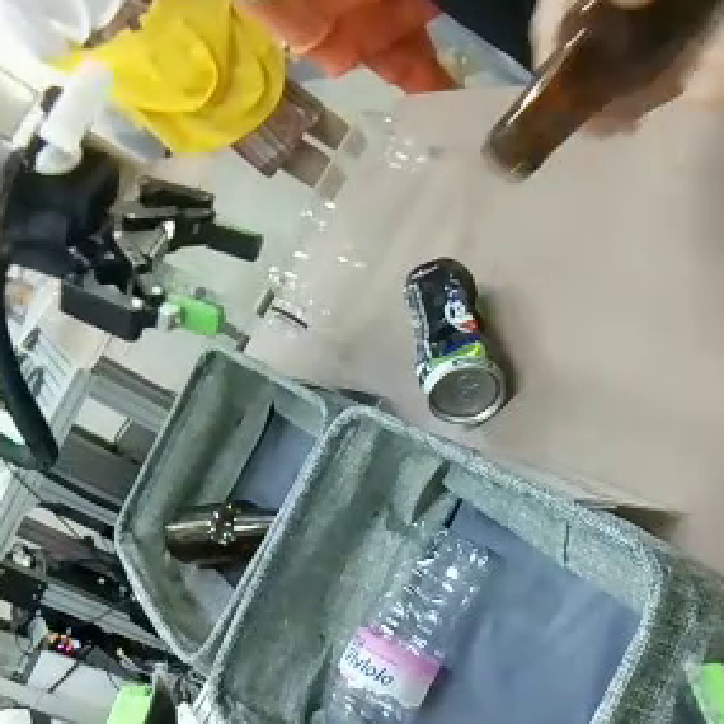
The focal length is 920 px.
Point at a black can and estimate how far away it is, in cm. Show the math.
Position in the image: (455, 344)
Edge pixels: (414, 357), (486, 332)
Apparent size = √((486 − 414)² + (357 − 332)²) = 76 px
Physical size ≈ 5.3 cm
Depth = focal length × physical size ÷ apparent size = 920 × 5.3 ÷ 76 = 64.2 cm
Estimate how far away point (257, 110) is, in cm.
217.8
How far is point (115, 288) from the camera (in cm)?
58.3
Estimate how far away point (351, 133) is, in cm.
236.0
